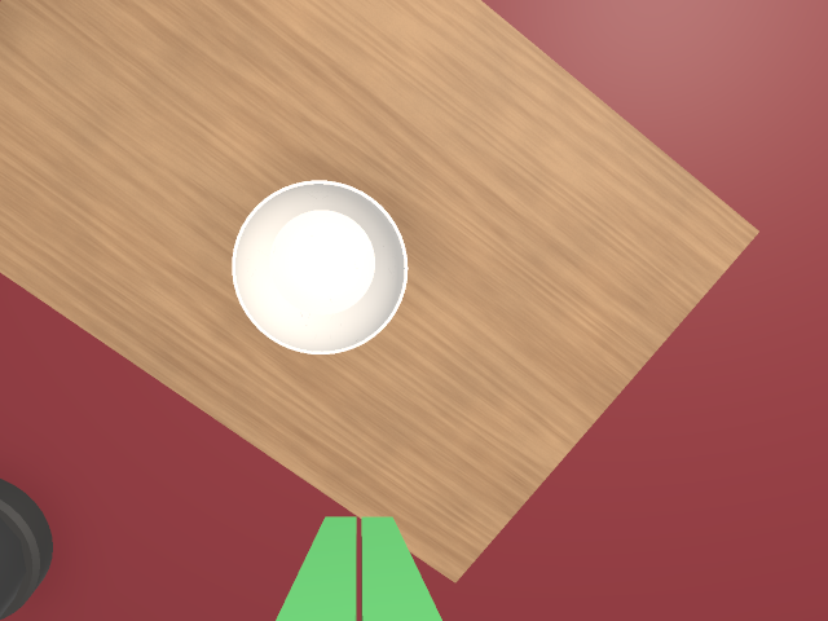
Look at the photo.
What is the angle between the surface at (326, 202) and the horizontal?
49°
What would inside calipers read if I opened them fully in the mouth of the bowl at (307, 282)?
8.7 cm
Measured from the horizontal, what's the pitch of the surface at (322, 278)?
0°
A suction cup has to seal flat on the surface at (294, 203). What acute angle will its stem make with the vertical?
52°
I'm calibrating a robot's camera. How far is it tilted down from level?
77°
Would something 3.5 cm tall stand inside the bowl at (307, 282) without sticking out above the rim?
Nope
